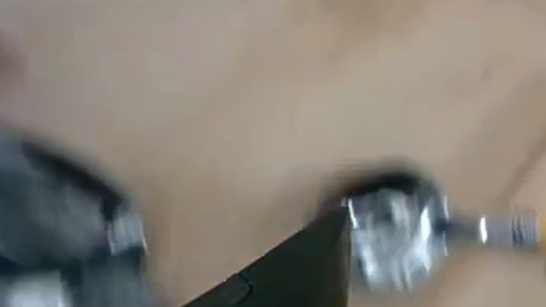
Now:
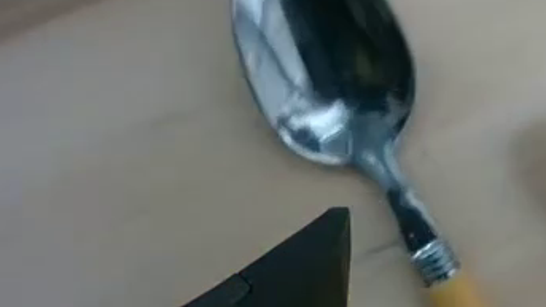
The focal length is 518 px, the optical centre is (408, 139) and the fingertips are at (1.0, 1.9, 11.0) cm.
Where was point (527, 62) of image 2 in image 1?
[249, 145]
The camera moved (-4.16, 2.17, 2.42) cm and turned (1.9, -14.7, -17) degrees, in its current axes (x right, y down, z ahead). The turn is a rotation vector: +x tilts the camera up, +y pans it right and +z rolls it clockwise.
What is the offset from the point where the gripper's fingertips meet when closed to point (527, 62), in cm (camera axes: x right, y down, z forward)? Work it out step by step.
In image 1: (249, 145)
Lens distortion: small
Without the rotation = (249, 145) rotated by (-1.9, 14.7, 17) degrees = (387, 136)
Disparity in x = 387 - 527 = -140 px
Pixels from centre = 387 - 408 = -21 px
Depth = (focal length × move right - pixels from centre × move ahead) / disparity = (518 × (-4.16) - (-21) × 2.42) / (-140) = (-2154.88 - (-50.82)) / (-140) = -2104.06 / (-140) = 15.0 cm
Right of the camera = (x - centre x) × depth / focal length = (527 - 408) × 15.0 / 518 = 3.4 cm
Down from the camera = (y - centre y) × depth / focal length = (62 - 139) × 15.0 / 518 = -2.2 cm
From the fingertips = (right, down, depth) - fingertips = (3.4, -2.2, 15.0) - (1.0, 1.9, 11.0) = (2.4, -4.1, 4.0) cm
Would the fingertips close on that exact spot? no
